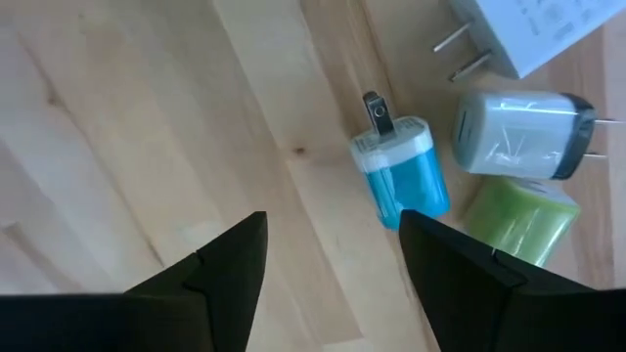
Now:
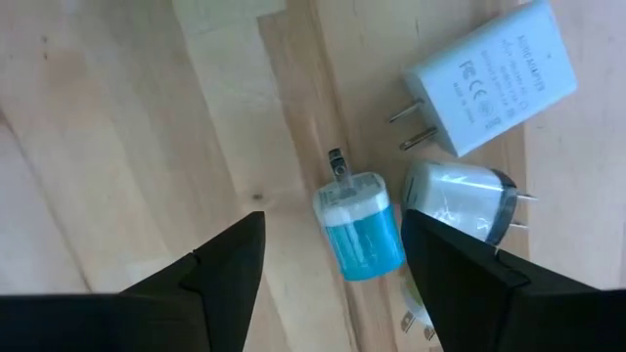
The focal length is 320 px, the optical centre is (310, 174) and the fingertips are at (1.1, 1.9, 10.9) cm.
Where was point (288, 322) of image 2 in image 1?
[342, 277]
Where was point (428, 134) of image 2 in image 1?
[482, 59]
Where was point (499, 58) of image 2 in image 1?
out of view
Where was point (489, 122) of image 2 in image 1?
[558, 31]
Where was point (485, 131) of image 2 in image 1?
[554, 42]
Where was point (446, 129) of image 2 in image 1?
[503, 48]
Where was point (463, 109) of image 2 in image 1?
[524, 18]
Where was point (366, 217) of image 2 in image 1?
[405, 161]
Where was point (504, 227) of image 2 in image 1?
[577, 158]
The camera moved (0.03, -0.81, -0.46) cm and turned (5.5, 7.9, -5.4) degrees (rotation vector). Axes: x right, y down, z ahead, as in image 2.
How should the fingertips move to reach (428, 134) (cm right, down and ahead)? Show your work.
Same point in image 1: (482, 59)
Lens distortion: small
Corrected for the turn = (482, 59) rotated by (-5.5, -7.9, 5.4) degrees = (433, 112)
Shift in y = 112 − 134 = -22 px
Pixels from centre = 112 − 174 = -62 px
Depth = (focal length × move down − pixels from centre × move ahead) ÷ shift = (320 × (-0.81) − (-62) × (-0.46)) ÷ (-22) = (-259.2 − 28.52) ÷ (-22) = -287.72 ÷ (-22) = 13.1 cm
Right of the camera = (x − centre x) × depth ÷ focal length = (428 − 310) × 13.1 ÷ 320 = 4.8 cm
Down from the camera = (y − centre y) × depth ÷ focal length = (134 − 174) × 13.1 ÷ 320 = -1.6 cm
Offset = (right, down, depth) − fingertips = (4.8, -1.6, 13.1) − (1.1, 1.9, 10.9) = (3.7, -3.5, 2.2) cm
Between the fingers? no
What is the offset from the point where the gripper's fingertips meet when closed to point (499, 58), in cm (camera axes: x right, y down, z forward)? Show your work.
Same point in image 1: out of view, so can't triangulate
Estimated depth ≈ 10.7 cm
Right of the camera = (x − centre x) × depth ÷ focal length = (499 − 310) × 10.7 ÷ 320 = 6.3 cm
Down from the camera = (y − centre y) × depth ÷ focal length = (58 − 174) × 10.7 ÷ 320 = -3.9 cm
Offset = (right, down, depth) − fingertips = (6.3, -3.9, 10.7) − (1.1, 1.9, 10.9) = (5.2, -5.8, -0.2) cm
Between the fingers? no
